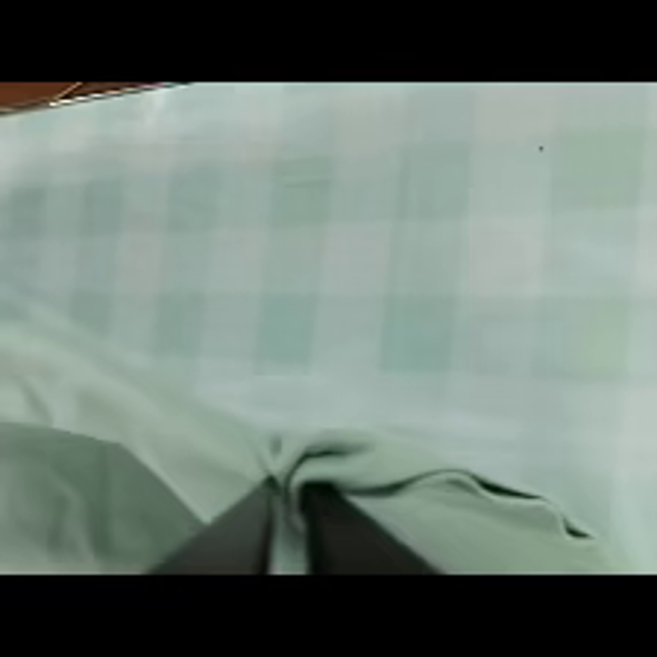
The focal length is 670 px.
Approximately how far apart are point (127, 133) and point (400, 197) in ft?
0.690

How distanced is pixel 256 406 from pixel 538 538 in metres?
0.166

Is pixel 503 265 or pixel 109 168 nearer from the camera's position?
pixel 503 265

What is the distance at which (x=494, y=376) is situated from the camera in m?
0.325

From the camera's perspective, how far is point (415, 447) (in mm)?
346

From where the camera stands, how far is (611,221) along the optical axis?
0.303m

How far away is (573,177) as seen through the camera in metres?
0.313

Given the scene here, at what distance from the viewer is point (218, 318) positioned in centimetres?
41.0

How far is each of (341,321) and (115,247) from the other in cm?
18.0

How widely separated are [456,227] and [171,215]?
18.8 cm

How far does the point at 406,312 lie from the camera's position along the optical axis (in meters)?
0.350

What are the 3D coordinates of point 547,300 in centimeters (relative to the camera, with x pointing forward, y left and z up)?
(31.5, -12.2, 3.0)

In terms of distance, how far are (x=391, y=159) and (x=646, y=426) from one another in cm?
18.2

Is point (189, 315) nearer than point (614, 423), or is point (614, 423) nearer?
point (614, 423)

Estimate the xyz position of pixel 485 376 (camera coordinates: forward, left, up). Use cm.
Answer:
(32.7, -9.7, -0.6)

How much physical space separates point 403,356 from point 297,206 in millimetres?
109

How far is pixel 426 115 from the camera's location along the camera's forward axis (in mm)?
353

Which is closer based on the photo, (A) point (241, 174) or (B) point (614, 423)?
(B) point (614, 423)

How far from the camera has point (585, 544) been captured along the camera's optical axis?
306mm

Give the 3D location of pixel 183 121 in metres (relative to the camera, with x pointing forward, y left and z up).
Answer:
(0.436, 0.066, 0.158)

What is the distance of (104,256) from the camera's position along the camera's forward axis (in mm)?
462
